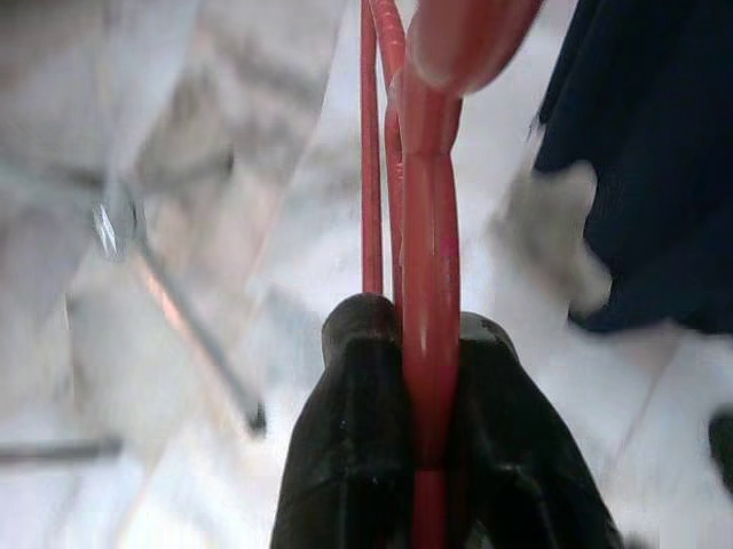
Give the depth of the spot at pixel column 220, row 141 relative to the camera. 85.4cm.
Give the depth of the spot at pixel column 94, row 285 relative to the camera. 81.4cm.
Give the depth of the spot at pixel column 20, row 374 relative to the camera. 79.5cm.
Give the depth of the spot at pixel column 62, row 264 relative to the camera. 83.1cm.
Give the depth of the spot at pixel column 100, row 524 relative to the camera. 69.8cm.
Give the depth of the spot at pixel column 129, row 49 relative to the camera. 94.1cm.
